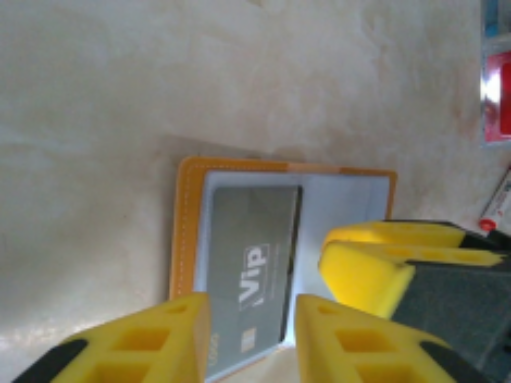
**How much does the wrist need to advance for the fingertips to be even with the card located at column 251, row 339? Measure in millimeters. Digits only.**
35

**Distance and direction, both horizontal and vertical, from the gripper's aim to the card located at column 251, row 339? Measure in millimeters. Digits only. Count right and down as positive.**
[0, 56]

